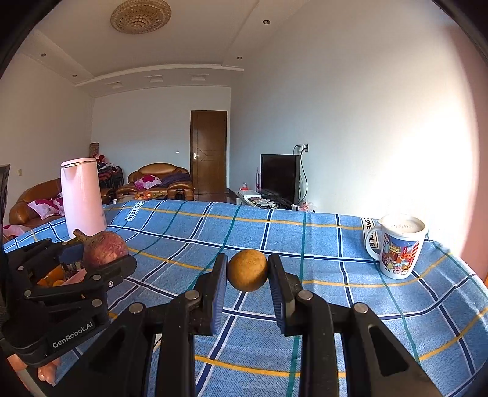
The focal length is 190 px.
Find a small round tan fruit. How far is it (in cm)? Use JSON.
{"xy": [248, 270], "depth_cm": 10.3}
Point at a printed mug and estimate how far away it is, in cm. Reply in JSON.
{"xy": [396, 247], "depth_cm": 22.7}
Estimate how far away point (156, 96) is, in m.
3.441
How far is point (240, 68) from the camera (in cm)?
298.7
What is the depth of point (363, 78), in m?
0.840
